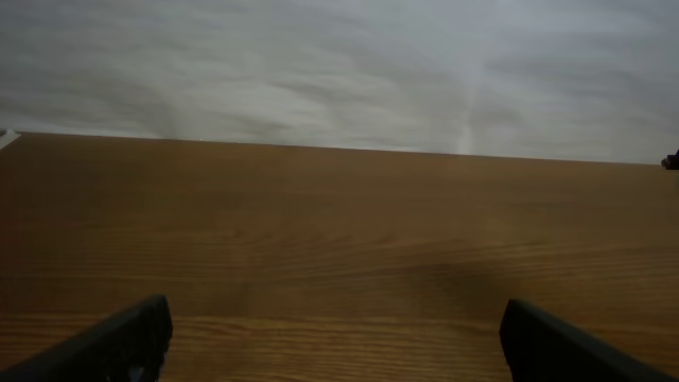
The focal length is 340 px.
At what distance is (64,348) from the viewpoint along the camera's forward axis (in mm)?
68

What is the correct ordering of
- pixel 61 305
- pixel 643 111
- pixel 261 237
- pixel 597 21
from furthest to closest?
pixel 643 111 → pixel 597 21 → pixel 261 237 → pixel 61 305

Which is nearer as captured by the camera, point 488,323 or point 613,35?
point 488,323

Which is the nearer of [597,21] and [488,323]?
[488,323]

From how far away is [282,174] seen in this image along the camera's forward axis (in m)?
0.532

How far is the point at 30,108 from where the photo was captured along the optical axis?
0.564m

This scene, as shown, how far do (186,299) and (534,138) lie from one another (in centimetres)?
62.7

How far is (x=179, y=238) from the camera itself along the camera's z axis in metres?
0.386

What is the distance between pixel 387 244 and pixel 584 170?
0.465 m

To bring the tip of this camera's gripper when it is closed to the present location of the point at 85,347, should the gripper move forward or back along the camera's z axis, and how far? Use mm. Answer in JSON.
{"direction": "back", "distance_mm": 27}

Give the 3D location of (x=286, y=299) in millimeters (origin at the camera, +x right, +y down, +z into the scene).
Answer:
(-42, 100, 320)

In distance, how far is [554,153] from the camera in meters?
0.647

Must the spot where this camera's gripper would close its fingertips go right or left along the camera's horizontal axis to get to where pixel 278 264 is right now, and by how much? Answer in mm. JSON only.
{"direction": "left", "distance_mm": 56}

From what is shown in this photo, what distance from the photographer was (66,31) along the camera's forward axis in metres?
0.500

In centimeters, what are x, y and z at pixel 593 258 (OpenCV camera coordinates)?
(30.9, 7.8, 40.2)

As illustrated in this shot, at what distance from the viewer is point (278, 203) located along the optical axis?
462 mm

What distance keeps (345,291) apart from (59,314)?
24.8 centimetres

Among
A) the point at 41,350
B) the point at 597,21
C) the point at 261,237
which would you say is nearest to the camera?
the point at 41,350

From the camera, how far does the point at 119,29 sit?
19.71 inches

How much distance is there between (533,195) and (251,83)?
475 mm

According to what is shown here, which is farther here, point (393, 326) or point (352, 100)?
point (352, 100)

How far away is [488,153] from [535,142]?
86 mm

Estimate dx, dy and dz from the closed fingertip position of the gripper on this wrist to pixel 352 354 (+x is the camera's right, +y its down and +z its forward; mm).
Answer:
(16, 95, 178)

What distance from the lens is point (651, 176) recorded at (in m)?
0.618

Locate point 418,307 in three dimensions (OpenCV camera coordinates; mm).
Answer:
(81, 108, 322)

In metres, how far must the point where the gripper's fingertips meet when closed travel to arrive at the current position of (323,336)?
0.210

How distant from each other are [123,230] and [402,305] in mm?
318
